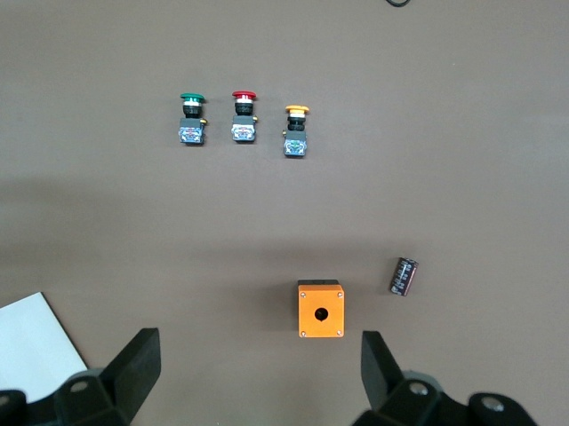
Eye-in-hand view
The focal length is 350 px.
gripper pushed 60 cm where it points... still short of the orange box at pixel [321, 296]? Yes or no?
no
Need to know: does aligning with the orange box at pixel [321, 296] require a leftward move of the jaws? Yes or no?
no
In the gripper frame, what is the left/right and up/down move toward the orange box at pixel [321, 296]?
right: 6.9 cm, down: 11.6 cm
